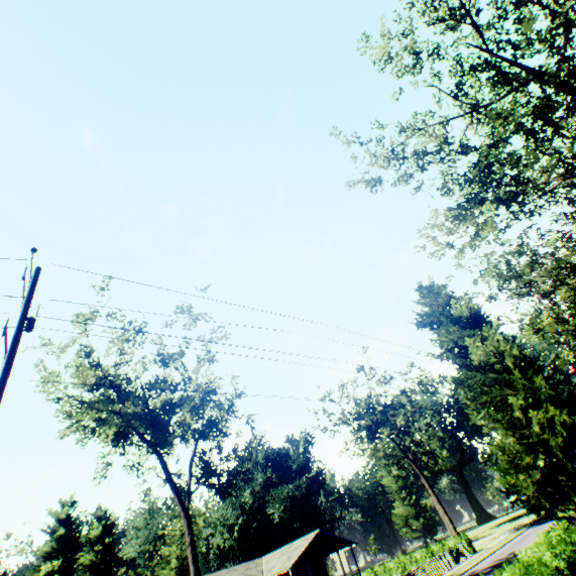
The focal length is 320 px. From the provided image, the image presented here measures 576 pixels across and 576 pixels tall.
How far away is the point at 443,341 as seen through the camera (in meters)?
22.1

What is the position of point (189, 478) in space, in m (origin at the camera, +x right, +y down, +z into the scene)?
(-7.28, 13.91, 23.99)

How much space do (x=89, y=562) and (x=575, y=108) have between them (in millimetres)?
82683

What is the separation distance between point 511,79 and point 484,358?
1496cm

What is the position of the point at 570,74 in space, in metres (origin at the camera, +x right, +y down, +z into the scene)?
(12.50, -9.51, 14.29)

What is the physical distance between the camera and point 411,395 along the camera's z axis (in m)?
45.5

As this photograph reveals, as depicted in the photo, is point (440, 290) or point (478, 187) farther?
point (440, 290)

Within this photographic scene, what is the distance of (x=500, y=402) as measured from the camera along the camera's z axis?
18.6m

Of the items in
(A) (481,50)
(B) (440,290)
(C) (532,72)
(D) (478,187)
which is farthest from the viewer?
(B) (440,290)

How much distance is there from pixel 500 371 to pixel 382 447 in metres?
56.2

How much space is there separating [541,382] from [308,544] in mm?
31122

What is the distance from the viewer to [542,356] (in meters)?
77.6

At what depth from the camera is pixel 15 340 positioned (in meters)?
7.71

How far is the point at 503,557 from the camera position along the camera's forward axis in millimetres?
26653

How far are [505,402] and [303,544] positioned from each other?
29731 millimetres

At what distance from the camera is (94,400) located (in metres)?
23.0

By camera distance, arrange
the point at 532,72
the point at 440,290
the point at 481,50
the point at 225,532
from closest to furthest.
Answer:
1. the point at 532,72
2. the point at 481,50
3. the point at 440,290
4. the point at 225,532

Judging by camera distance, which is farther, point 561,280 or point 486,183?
point 561,280

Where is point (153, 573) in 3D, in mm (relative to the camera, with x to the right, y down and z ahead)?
(-32613, 68946, 79869)

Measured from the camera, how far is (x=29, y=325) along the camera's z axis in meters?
8.11

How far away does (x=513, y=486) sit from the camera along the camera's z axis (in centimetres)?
1691

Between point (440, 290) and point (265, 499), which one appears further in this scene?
point (265, 499)

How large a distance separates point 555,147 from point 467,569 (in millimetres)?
32164
